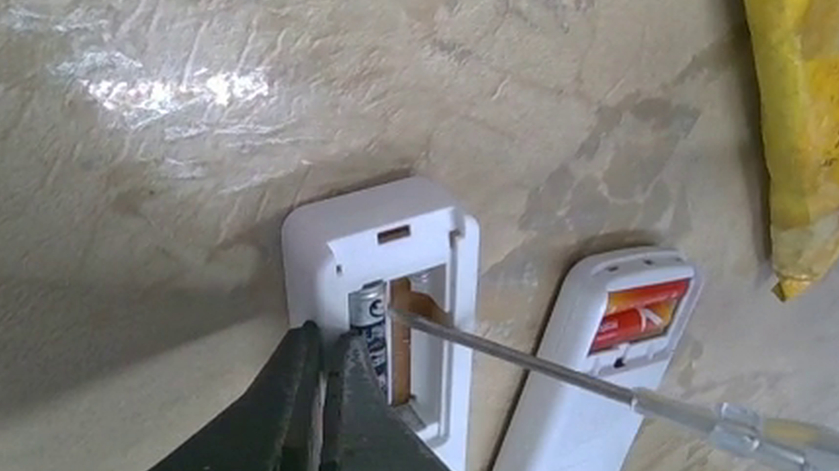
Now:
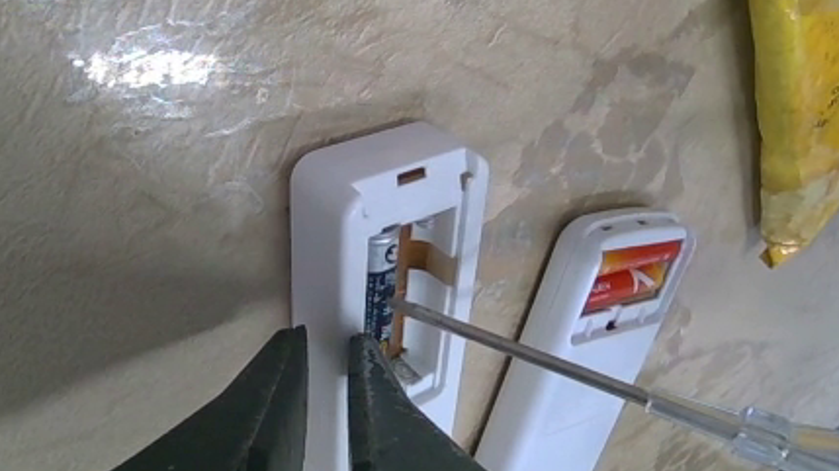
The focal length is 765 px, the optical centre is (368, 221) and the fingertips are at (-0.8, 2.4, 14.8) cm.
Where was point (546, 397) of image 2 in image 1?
[555, 434]
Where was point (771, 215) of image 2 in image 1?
[782, 251]
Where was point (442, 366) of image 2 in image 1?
[446, 410]
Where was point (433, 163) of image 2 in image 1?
[417, 221]
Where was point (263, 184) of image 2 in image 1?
[272, 236]
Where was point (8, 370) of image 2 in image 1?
[28, 417]
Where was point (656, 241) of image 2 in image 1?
[663, 280]
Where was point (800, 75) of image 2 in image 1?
[806, 117]
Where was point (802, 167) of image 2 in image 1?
[811, 204]
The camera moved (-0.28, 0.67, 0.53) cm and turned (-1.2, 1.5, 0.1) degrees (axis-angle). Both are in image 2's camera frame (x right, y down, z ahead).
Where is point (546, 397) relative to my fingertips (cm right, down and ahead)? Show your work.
Same point in image 1: (555, 434)
Lens distortion: small
Without the rotation = (555, 434) rotated by (1.2, -1.5, -0.1) degrees = (533, 415)
Shift in y = 415 − 397 = 18 px
Pixels from centre = 415 − 221 = 194 px
Depth = (focal length × move down − pixels from centre × move ahead) ÷ shift = (765 × 0.67 − 194 × 0.53) ÷ 18 = (512.55 − 102.82) ÷ 18 = 409.73 ÷ 18 = 22.8 cm
Right of the camera = (x − centre x) × depth ÷ focal length = (546 − 368) × 22.8 ÷ 765 = 5.3 cm
Down from the camera = (y − centre y) × depth ÷ focal length = (397 − 221) × 22.8 ÷ 765 = 5.2 cm
Offset = (right, down, depth) − fingertips = (5.3, 5.2, 22.8) − (-0.8, 2.4, 14.8) = (6.1, 2.8, 8.0) cm
Between the fingers? no
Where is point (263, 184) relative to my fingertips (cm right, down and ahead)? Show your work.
Same point in image 1: (272, 236)
Lens distortion: small
Without the rotation = (272, 236) rotated by (1.2, -1.5, -0.1) degrees = (252, 220)
Shift in y = 220 − 184 = 36 px
Pixels from centre = 220 − 221 = -1 px
Depth = (focal length × move down − pixels from centre × move ahead) ÷ shift = (765 × 0.67 − (-1) × 0.53) ÷ 36 = (512.55 − (-0.53)) ÷ 36 = 513.08 ÷ 36 = 14.3 cm
Right of the camera = (x − centre x) × depth ÷ focal length = (263 − 368) × 14.3 ÷ 765 = -2.0 cm
Down from the camera = (y − centre y) × depth ÷ focal length = (184 − 221) × 14.3 ÷ 765 = -0.7 cm
Offset = (right, down, depth) − fingertips = (-2.0, -0.7, 14.3) − (-0.8, 2.4, 14.8) = (-1.2, -3.1, -0.5) cm
Between the fingers? no
